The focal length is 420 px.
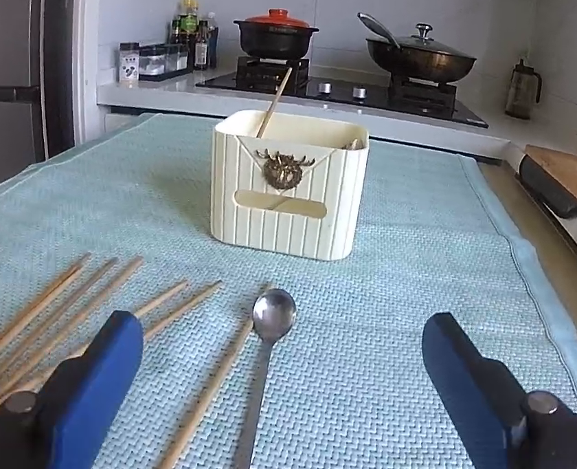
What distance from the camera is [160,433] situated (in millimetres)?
240

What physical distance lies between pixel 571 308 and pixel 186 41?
135.0 centimetres

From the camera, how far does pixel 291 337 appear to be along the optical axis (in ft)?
1.13

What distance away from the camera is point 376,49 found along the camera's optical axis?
1045 millimetres

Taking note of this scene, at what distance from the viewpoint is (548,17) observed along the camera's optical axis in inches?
40.80

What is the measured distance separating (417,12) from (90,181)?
47.44 inches

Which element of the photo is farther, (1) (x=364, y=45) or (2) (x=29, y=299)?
(1) (x=364, y=45)

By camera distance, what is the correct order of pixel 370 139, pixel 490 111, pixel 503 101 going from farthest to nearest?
1. pixel 503 101
2. pixel 490 111
3. pixel 370 139

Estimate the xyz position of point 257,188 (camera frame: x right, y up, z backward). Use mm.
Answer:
(-31, 46, -428)

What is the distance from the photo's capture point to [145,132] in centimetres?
82.0

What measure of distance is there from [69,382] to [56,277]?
0.35m

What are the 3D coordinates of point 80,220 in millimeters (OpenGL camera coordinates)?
(-256, 14, -477)

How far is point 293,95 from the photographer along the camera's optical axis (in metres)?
1.00

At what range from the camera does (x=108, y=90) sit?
0.98 m

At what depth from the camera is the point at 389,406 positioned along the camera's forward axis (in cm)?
28.2

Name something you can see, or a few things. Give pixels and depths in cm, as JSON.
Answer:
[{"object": "metal spoon", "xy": [264, 376], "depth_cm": 29.9}, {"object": "cream ribbed utensil holder", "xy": [288, 190], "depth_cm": 42.2}, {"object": "lidded wok", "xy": [422, 56], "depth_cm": 96.7}, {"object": "seventh chopstick", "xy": [205, 400], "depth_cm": 26.8}, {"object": "red-lidded pot", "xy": [275, 36], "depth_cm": 107.1}]

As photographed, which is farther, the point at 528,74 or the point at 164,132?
the point at 528,74

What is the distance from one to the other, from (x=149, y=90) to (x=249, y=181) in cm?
68.2
